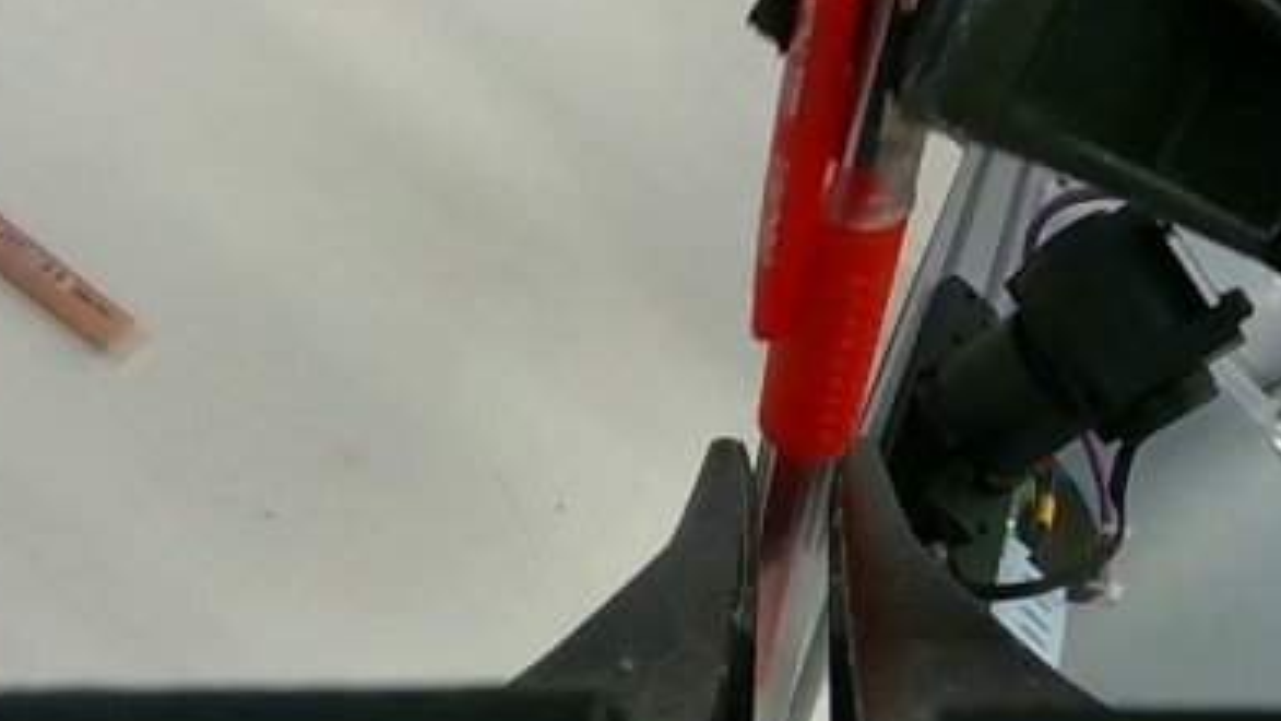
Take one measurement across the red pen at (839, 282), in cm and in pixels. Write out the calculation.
Actual size ≈ 1.2 cm
Edges: (757, 263), (887, 293)
Apparent size = √((887 - 757)² + (293 - 263)²) = 133 px
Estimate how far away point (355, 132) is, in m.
0.46
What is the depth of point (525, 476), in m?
0.42
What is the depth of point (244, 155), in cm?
41.6
